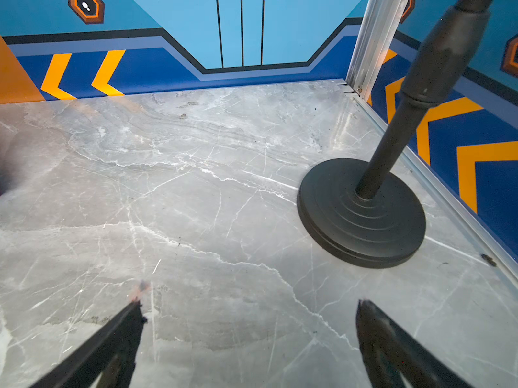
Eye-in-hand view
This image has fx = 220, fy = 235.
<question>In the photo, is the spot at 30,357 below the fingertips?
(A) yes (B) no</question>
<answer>(A)</answer>
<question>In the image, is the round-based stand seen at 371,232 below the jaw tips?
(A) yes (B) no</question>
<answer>(B)</answer>
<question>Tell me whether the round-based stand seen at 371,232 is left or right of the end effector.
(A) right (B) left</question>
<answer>(A)</answer>
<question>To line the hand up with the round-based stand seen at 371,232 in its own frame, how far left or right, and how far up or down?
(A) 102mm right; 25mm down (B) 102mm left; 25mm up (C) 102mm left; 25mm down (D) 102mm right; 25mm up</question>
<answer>(A)</answer>
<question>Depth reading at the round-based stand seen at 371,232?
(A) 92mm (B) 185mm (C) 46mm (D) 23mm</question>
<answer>(B)</answer>
